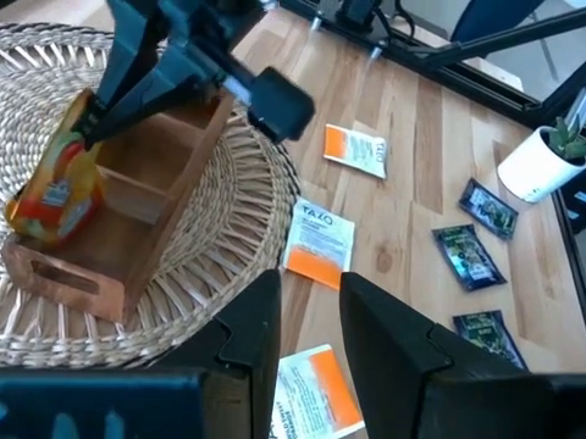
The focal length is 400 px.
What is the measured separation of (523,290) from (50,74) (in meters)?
0.539

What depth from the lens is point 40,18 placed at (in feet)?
1.387

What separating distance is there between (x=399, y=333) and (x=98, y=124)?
0.223m

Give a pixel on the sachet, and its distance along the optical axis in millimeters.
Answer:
[60,183], 227 millimeters

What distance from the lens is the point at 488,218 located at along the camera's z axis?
19.24 inches

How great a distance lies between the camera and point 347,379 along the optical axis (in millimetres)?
305

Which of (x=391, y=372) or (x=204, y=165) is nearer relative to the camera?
(x=391, y=372)

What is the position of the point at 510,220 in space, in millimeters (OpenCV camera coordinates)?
(275, 1, 504)

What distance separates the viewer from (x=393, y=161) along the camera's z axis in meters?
0.494

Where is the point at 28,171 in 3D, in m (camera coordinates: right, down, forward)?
(-0.213, -0.039, 0.310)

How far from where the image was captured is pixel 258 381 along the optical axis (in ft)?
0.202

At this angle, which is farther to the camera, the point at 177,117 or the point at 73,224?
the point at 177,117

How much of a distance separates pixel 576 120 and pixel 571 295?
23.8 centimetres

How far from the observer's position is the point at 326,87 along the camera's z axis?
541 millimetres

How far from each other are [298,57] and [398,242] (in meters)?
0.308

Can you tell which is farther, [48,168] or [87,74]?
[87,74]

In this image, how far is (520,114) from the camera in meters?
0.673

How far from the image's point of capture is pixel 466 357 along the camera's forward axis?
0.063 metres
